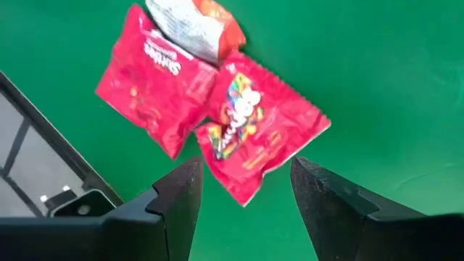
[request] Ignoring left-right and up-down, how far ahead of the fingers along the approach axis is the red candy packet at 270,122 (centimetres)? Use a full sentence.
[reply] Along the tool axis, the red candy packet at 270,122 sits beyond the tool tip by 3.9 centimetres.
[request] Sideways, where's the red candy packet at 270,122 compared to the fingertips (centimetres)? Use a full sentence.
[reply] The side offset from the fingertips to the red candy packet at 270,122 works out to 1.3 centimetres right.
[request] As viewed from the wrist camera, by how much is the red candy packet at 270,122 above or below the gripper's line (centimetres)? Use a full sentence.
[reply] Relative to where the jaws point in the wrist view, the red candy packet at 270,122 is 1.0 centimetres up.
